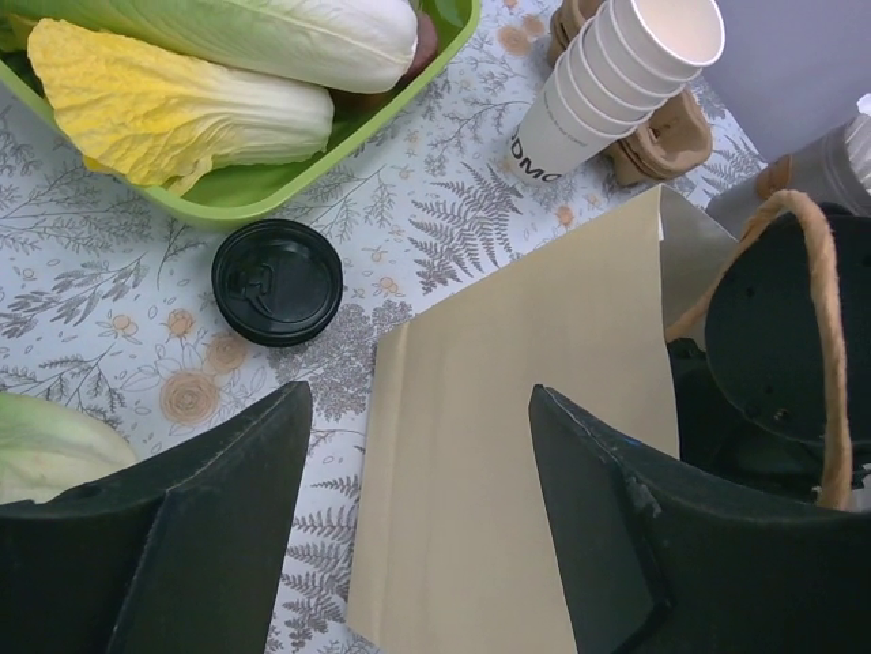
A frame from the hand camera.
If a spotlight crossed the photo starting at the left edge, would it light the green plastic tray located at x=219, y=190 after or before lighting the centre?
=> Before.
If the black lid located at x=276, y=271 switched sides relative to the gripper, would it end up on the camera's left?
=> No.
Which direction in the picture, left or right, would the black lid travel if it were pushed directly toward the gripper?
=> Right.
